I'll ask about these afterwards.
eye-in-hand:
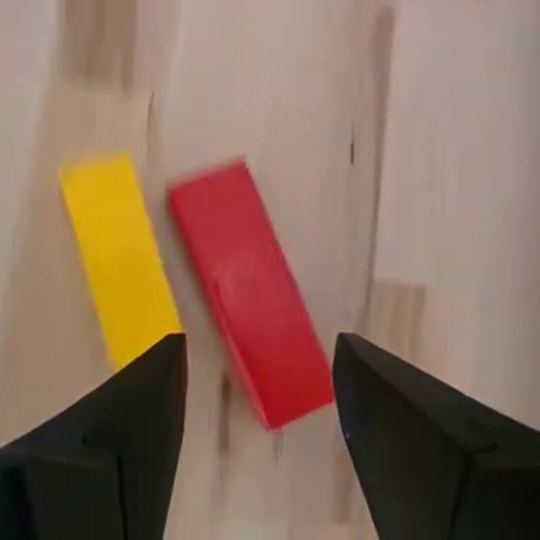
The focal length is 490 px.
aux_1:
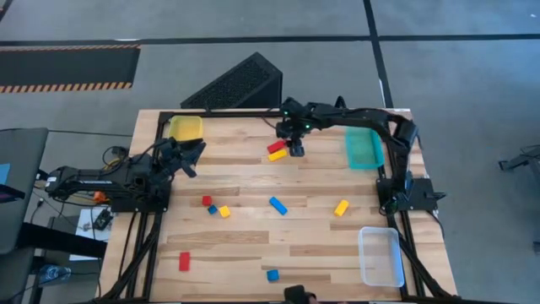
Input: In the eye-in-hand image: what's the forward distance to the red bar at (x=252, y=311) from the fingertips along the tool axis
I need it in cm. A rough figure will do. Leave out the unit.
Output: 5
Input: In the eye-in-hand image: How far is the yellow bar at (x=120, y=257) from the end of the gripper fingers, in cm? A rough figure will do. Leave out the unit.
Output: 7
